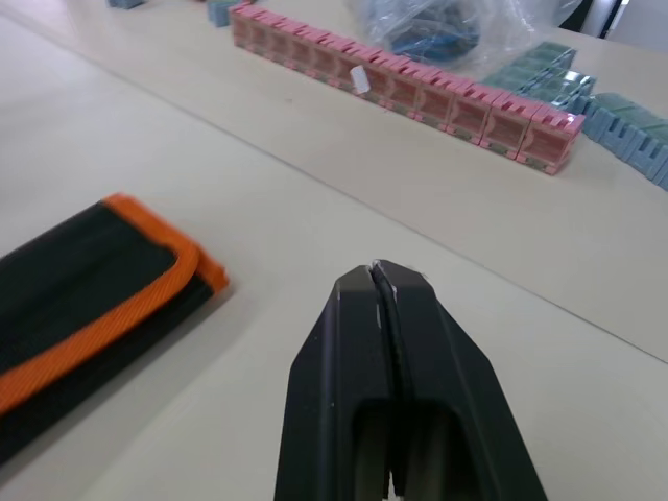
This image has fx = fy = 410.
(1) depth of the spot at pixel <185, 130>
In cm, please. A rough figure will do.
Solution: 26
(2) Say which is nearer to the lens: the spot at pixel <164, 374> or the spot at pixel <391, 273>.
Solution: spot at pixel <391, 273>
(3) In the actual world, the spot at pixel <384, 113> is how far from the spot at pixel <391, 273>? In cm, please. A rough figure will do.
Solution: 24
